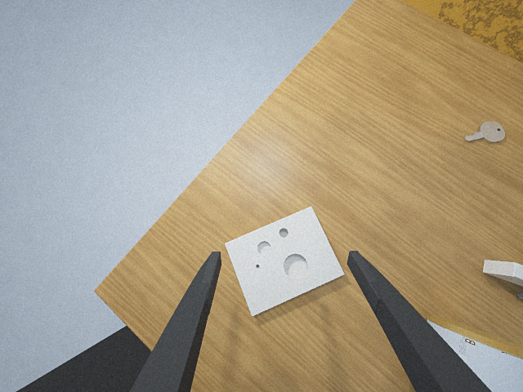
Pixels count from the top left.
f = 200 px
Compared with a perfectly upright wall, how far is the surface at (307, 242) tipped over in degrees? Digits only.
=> 90
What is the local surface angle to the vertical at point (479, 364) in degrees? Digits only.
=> 50
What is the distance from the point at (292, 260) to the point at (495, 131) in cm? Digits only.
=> 29
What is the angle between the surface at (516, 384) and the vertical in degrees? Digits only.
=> 86
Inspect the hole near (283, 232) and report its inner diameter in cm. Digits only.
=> 1
